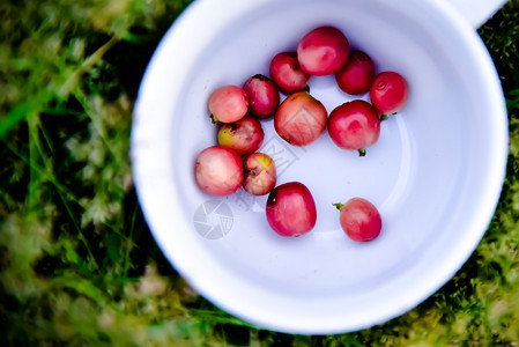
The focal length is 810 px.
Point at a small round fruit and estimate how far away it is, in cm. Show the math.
Position in the image: (354, 126)
Edges: (330, 113), (378, 137)
Span in the image = sqrt((378 - 330)^2 + (137 - 113)^2) = 54 px
True span: about 1.4 cm
Distance = focal length * true span / span in the image = 810 * 1.4 / 54 = 21.0 cm
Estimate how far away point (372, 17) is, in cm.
20.4
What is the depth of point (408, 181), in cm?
21.8
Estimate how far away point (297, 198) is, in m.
0.210
